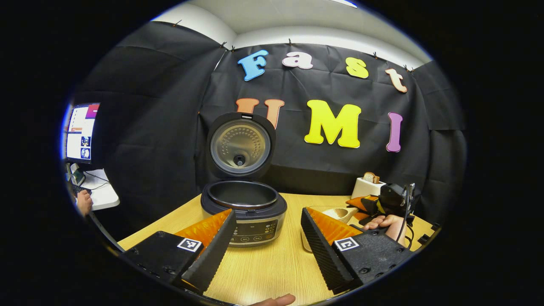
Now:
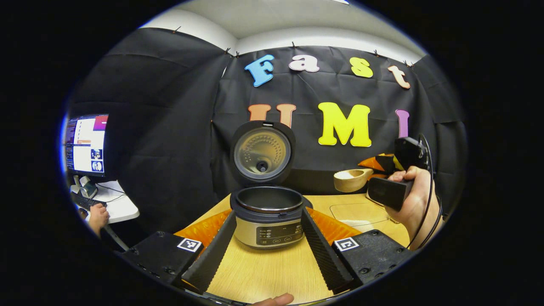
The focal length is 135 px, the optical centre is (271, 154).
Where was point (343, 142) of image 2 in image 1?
[330, 141]
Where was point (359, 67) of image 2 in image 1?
[355, 67]
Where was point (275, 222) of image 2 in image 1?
[243, 219]
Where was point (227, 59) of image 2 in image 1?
[222, 53]
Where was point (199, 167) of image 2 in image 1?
[183, 159]
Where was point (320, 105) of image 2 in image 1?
[309, 102]
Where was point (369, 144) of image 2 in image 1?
[357, 145]
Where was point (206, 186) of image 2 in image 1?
[188, 179]
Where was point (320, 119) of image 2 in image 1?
[308, 116]
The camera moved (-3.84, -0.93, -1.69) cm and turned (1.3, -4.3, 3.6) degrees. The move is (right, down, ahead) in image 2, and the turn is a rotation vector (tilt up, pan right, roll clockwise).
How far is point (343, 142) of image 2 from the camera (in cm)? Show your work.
Match in image 1: (330, 141)
Lens distortion: too large to triangulate
Estimated depth ≈ 68.7 cm
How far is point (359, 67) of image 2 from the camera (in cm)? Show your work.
Match in image 1: (355, 67)
Lens distortion: too large to triangulate
Estimated depth ≈ 58.9 cm
